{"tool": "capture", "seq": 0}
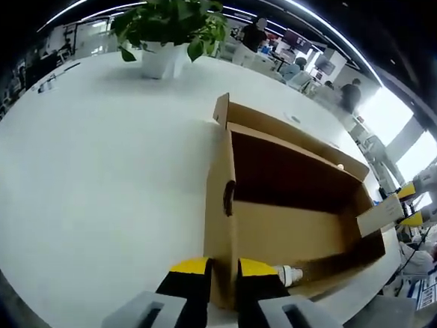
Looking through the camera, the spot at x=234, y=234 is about 86 millimetres away.
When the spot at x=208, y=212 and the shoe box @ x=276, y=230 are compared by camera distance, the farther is the shoe box @ x=276, y=230.
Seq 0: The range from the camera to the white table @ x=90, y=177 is 170 millimetres.
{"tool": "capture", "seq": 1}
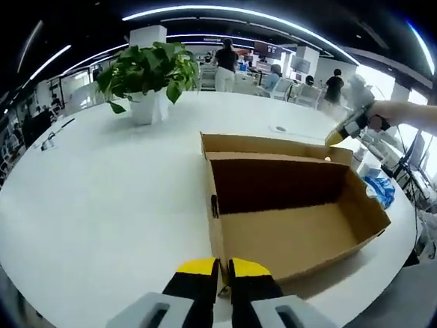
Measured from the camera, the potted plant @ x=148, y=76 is 369 millimetres away.
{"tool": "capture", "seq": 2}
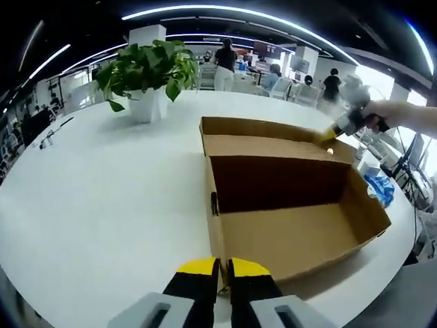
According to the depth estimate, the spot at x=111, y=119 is 565 millimetres from the camera.
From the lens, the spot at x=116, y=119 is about 551 millimetres away.
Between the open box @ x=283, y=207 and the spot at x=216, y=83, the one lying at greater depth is the spot at x=216, y=83.
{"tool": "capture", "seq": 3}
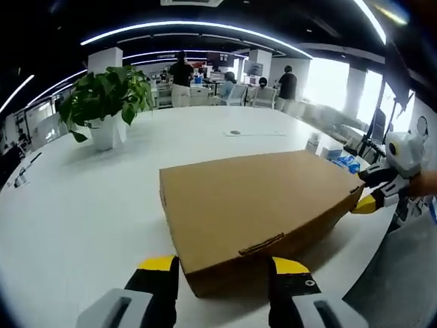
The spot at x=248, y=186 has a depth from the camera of 161 millimetres.
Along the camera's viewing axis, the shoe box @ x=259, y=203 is 137 millimetres out.
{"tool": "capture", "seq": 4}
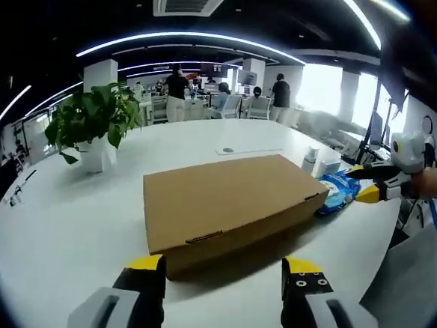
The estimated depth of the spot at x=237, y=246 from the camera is 185 millimetres.
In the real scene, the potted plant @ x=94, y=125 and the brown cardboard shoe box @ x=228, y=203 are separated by 433 millimetres, point to point.
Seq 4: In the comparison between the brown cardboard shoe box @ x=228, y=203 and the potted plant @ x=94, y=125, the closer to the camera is the brown cardboard shoe box.
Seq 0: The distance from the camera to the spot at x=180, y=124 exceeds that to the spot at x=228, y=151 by 162 millimetres.
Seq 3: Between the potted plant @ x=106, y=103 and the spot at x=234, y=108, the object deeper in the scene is the spot at x=234, y=108.
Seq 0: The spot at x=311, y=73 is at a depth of 2622 millimetres.
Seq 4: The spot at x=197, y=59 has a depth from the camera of 5310 millimetres.
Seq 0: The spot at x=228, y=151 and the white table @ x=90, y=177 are 198 millimetres apart.
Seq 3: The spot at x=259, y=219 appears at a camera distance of 120 millimetres.
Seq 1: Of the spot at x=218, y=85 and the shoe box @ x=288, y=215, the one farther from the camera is the spot at x=218, y=85.
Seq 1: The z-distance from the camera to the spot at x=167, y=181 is 296 millimetres.
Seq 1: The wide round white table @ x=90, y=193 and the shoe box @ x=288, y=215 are 402 millimetres apart.
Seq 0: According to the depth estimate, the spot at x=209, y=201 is 167 millimetres from the camera.
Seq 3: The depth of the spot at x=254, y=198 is 144 millimetres.
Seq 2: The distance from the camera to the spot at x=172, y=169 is 317 millimetres.
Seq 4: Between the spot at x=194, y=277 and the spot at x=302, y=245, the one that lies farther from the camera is the spot at x=302, y=245.
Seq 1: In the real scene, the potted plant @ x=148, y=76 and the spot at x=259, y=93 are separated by 2698 millimetres, point to point.
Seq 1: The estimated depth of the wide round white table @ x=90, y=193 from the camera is 253 millimetres.
